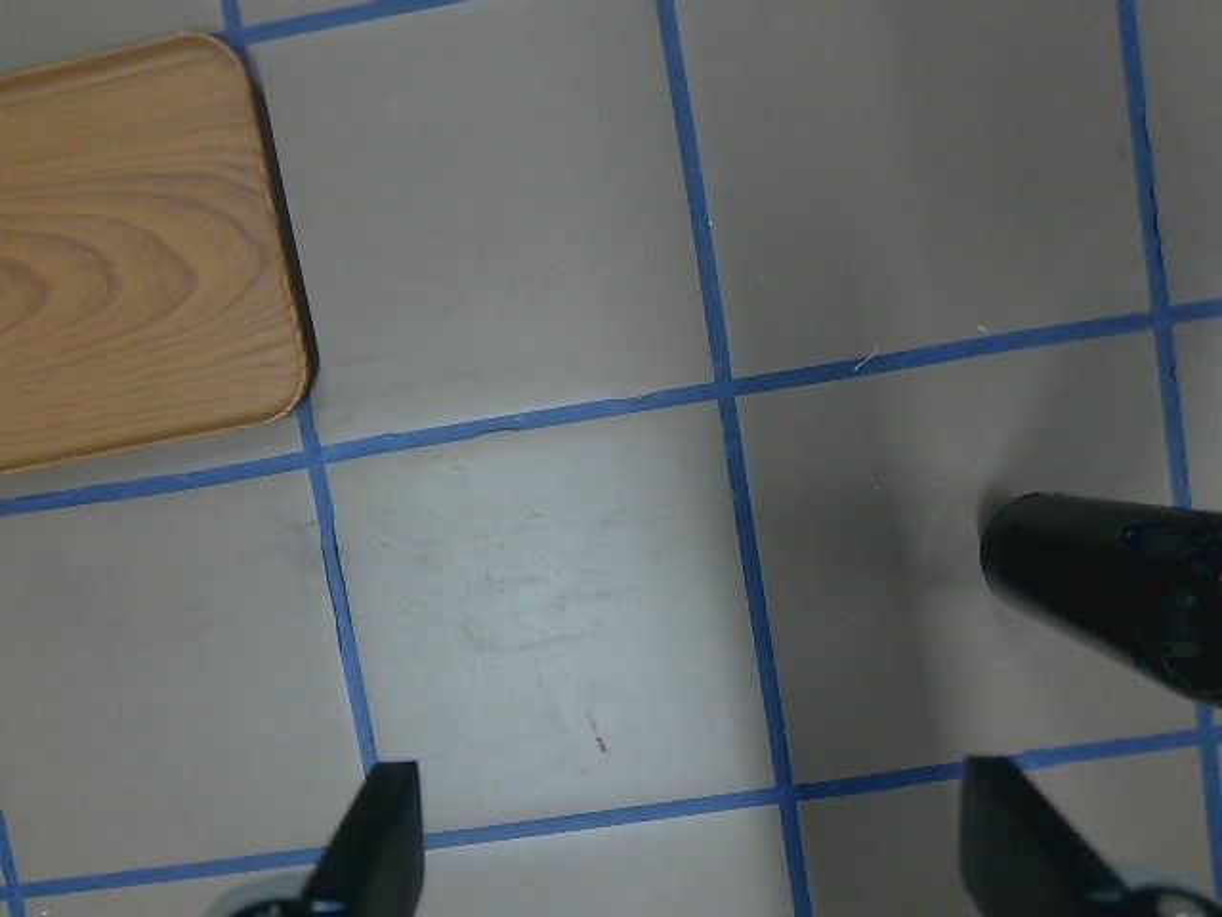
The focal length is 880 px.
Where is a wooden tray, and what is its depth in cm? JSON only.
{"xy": [149, 319], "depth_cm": 50.9}
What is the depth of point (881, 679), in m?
0.508
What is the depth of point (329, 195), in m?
0.501
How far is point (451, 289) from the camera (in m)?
0.502
